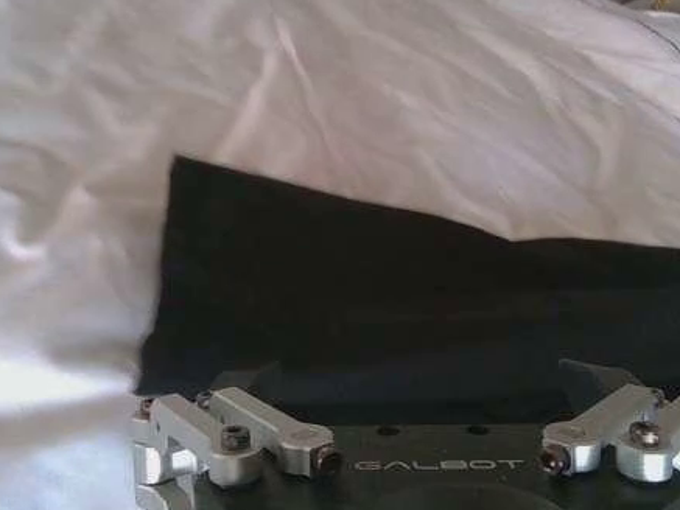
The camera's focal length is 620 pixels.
Now determine: pixel column 512, row 31 or pixel column 240, row 220, which is farther from the camera?
A. pixel column 240, row 220 B. pixel column 512, row 31
=> B
Quick one: depth of pixel column 375, row 52?
A. 30.2 inches B. 6.8 inches C. 14.3 inches D. 63.8 inches
=> A
For the log: distance between pixel column 512, row 31 and pixel column 240, row 220?
A. 19.3 inches B. 10.4 inches C. 35.9 inches
=> C
